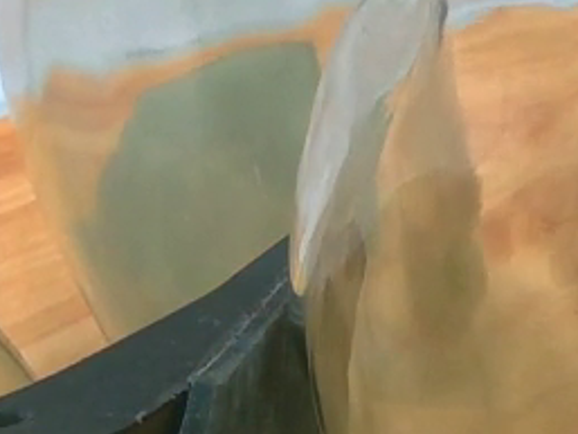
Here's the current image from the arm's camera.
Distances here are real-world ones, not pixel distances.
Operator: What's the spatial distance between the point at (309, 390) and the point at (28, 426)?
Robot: Somewhere around 4.7 centimetres.
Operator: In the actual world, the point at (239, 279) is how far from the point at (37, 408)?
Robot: Approximately 3.9 centimetres.
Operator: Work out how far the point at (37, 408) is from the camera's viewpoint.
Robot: Depth: 8.7 centimetres.
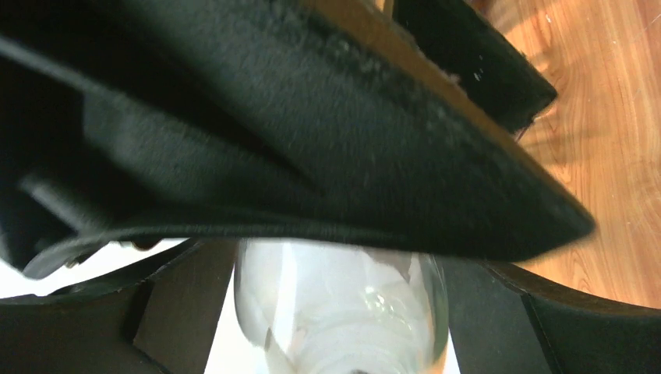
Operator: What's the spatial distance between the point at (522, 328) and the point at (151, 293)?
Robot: Somewhere around 8.8 centimetres.
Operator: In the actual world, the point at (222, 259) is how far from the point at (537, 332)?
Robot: Approximately 10.5 centimetres.
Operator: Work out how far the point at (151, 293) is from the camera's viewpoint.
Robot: Depth: 8.2 centimetres.
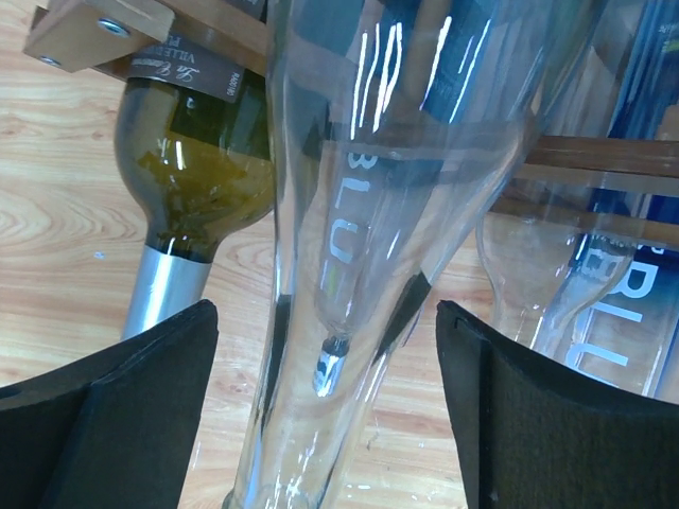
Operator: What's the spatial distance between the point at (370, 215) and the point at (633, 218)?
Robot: Somewhere around 13.2 centimetres.
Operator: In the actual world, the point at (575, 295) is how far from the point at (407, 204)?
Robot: Approximately 11.2 centimetres.
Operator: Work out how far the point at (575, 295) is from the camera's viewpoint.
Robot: Depth: 18.2 centimetres.
